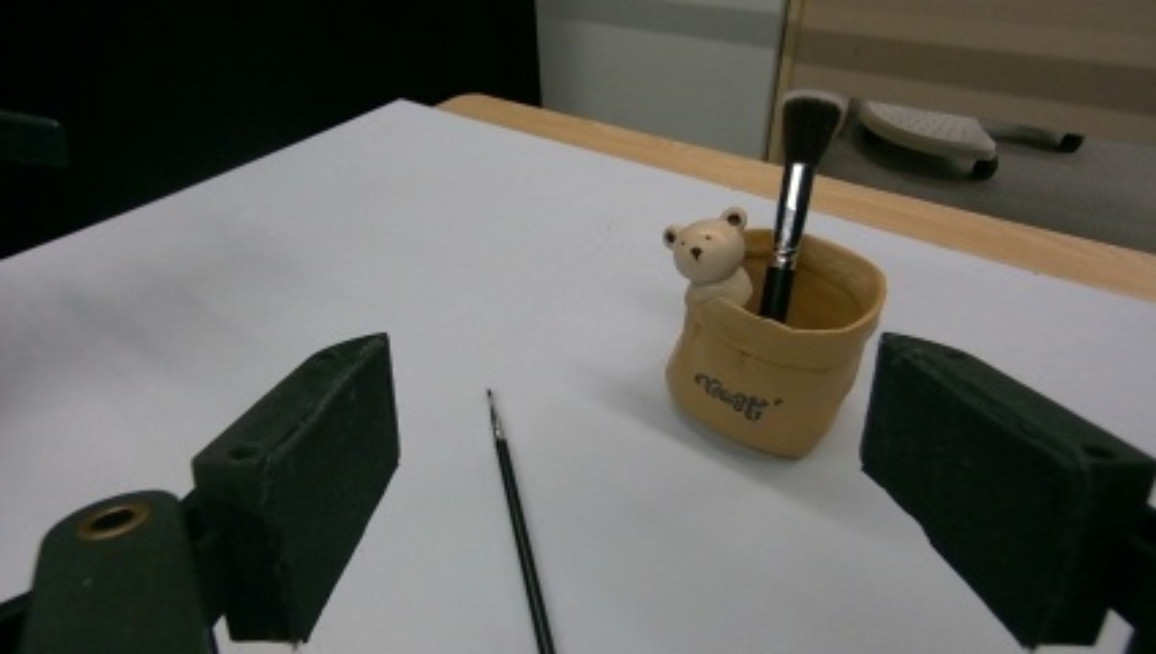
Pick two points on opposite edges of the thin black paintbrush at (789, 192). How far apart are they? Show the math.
Real size ≈ 8.9 cm
Edges: (761, 296), (818, 91)
Size in pixels = sqrt((818 - 761)^2 + (296 - 91)^2) = 213 px
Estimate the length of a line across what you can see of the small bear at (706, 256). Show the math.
Real size ≈ 3.1 cm
Edges: (704, 218), (710, 297)
Size in pixels = sqrt((710 - 704)^2 + (297 - 218)^2) = 79 px
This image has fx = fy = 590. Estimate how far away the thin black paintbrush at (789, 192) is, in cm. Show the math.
Depth = focal length * real size / size in pixels = 590 * 8.9 / 213 = 24.7 cm
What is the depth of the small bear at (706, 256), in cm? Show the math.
Depth = focal length * real size / size in pixels = 590 * 3.1 / 79 = 23.2 cm
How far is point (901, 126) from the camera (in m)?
1.69
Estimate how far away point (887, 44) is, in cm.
125.6
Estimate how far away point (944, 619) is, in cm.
20.9
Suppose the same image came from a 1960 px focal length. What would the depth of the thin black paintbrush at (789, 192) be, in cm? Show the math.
Depth = focal length * real size / size in pixels = 1960 * 8.9 / 213 = 81.9 cm
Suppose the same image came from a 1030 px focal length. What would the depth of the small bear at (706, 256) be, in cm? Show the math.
Depth = focal length * real size / size in pixels = 1030 * 3.1 / 79 = 40.4 cm
